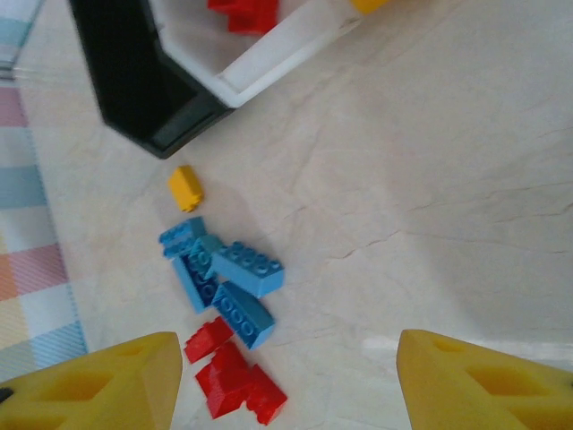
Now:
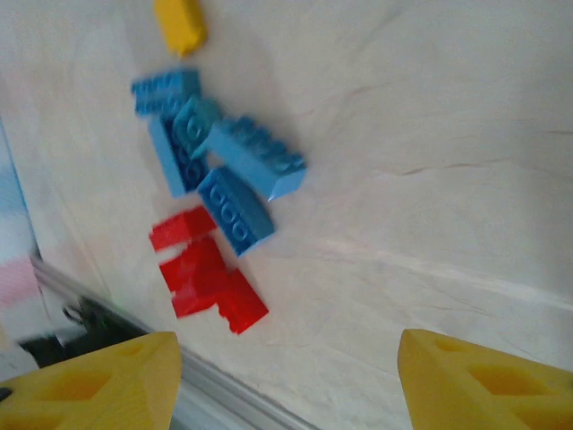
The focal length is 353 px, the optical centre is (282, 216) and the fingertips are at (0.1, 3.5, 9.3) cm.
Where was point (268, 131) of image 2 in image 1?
[253, 248]
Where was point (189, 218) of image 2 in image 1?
[210, 328]
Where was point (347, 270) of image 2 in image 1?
[332, 341]
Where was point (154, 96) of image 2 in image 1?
[175, 241]
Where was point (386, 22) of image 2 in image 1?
[303, 165]
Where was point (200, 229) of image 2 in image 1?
[223, 337]
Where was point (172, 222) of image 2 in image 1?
[198, 334]
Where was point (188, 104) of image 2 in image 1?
[197, 241]
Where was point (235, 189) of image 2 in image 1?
[237, 296]
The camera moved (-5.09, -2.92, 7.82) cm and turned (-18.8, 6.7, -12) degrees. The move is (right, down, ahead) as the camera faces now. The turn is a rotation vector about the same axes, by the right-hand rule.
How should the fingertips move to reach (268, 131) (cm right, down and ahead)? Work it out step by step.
Same point in image 1: (253, 248)
Lens distortion: small
Corrected for the turn = (253, 248) rotated by (18.8, -6.7, 12) degrees = (216, 119)
Parallax in x = 216 − 268 = -52 px
Pixels from centre = 216 − 282 = -66 px
Depth = (focal length × move right − pixels from centre × move ahead) ÷ parallax = (353 × (-5.09) − (-66) × 7.82) ÷ (-52) = (-1796.77 − (-516.12)) ÷ (-52) = -1280.65 ÷ (-52) = 24.6 cm
Right of the camera = (x − centre x) × depth ÷ focal length = (268 − 282) × 24.6 ÷ 353 = -1.0 cm
Down from the camera = (y − centre y) × depth ÷ focal length = (131 − 216) × 24.6 ÷ 353 = -5.9 cm
Offset = (right, down, depth) − fingertips = (-1.0, -5.9, 24.6) − (0.1, 3.5, 9.3) = (-1.1, -9.4, 15.3) cm
If I closed now, would that point be between the fingertips? no
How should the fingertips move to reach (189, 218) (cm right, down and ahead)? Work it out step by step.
Same point in image 1: (210, 328)
Lens distortion: small
Corrected for the turn = (210, 328) rotated by (18.8, -6.7, 12) degrees = (160, 190)
Parallax in x = 160 − 189 = -29 px
Pixels from centre = 160 − 282 = -122 px
Depth = (focal length × move right − pixels from centre × move ahead) ÷ parallax = (353 × (-5.09) − (-122) × 7.82) ÷ (-29) = (-1796.77 − (-954.04)) ÷ (-29) = -842.73 ÷ (-29) = 29.1 cm
Right of the camera = (x − centre x) × depth ÷ focal length = (189 − 282) × 29.1 ÷ 353 = -7.7 cm
Down from the camera = (y − centre y) × depth ÷ focal length = (218 − 216) × 29.1 ÷ 353 = 0.2 cm
Offset = (right, down, depth) − fingertips = (-7.7, 0.2, 29.1) − (0.1, 3.5, 9.3) = (-7.8, -3.3, 19.8) cm
If I closed now, would that point be between the fingertips? no
